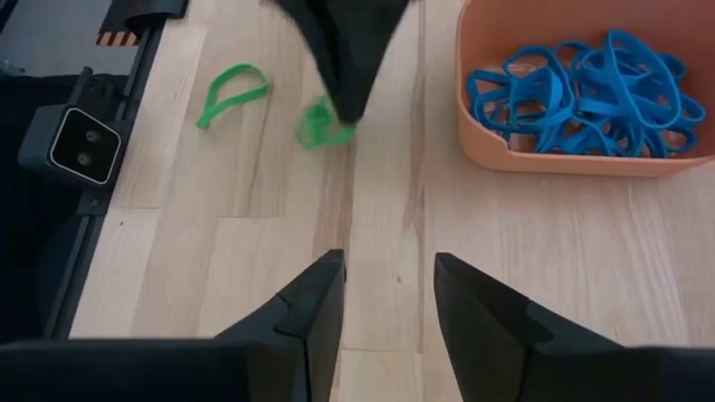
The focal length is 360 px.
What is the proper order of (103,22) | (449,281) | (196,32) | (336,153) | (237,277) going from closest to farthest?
(449,281) → (237,277) → (336,153) → (196,32) → (103,22)

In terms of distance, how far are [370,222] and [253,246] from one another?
8.0 centimetres

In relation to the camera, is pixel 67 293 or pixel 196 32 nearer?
pixel 67 293

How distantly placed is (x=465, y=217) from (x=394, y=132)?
77mm

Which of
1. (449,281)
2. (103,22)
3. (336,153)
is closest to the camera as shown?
(449,281)

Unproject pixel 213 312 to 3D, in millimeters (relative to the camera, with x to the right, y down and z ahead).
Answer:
(-92, 70, 231)

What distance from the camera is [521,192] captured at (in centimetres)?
23.0

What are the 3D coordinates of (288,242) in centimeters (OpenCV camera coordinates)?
(-4.6, 2.7, 23.9)

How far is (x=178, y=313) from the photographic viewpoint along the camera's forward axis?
23.3 centimetres

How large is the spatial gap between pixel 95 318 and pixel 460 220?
24.9 cm

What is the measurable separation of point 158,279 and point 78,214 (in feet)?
0.294

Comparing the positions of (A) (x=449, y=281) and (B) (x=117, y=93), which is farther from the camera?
(B) (x=117, y=93)

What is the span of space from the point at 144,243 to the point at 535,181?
0.268 meters

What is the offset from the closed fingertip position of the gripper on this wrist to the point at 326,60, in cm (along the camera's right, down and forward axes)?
(-2.7, -9.1, 7.6)

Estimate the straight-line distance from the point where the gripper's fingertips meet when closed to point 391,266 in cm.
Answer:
11.8

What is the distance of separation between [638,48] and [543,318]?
0.780 feet

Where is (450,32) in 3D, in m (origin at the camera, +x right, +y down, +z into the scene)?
(0.071, -0.130, 0.278)

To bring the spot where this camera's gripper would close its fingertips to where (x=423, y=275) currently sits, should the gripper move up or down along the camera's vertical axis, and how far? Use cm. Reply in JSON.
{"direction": "down", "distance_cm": 2.6}

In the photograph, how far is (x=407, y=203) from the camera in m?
0.237

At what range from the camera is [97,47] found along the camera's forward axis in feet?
4.797

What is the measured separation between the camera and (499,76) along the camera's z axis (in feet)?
0.812

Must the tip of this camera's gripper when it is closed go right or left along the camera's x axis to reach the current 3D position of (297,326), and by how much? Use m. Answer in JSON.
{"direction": "left", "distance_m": 0.021}

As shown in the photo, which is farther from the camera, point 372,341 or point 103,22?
point 103,22

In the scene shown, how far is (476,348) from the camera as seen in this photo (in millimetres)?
80

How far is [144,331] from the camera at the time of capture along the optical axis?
23.3cm

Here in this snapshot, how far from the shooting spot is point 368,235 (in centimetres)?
23.4

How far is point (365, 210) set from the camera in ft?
0.786
